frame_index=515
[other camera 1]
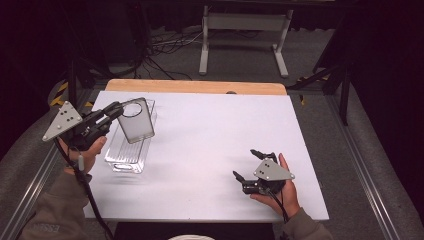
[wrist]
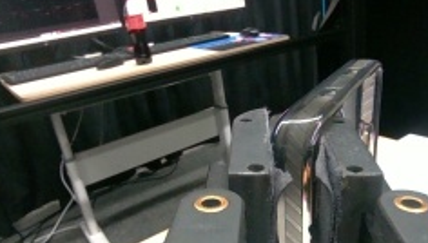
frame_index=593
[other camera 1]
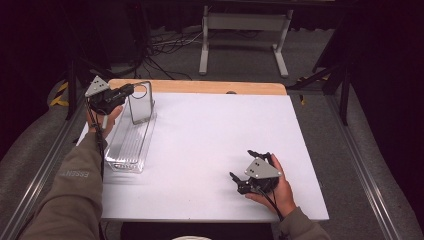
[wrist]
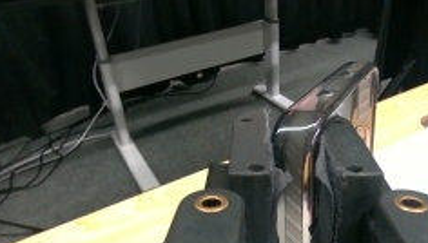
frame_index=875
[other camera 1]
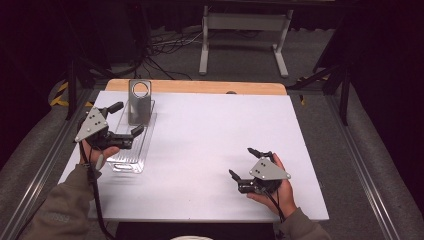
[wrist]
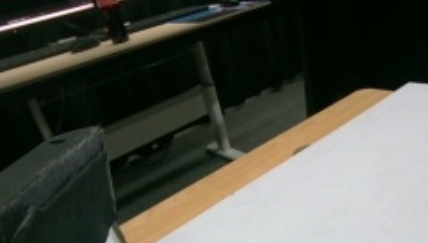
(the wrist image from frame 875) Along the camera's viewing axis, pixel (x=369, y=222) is 0.35m out.
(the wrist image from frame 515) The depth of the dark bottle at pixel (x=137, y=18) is 1.38m.
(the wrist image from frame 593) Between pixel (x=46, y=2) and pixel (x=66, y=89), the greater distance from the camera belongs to pixel (x=66, y=89).
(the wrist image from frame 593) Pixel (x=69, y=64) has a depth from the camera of 1.89m.
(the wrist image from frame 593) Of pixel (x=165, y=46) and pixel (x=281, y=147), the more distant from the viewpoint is pixel (x=165, y=46).
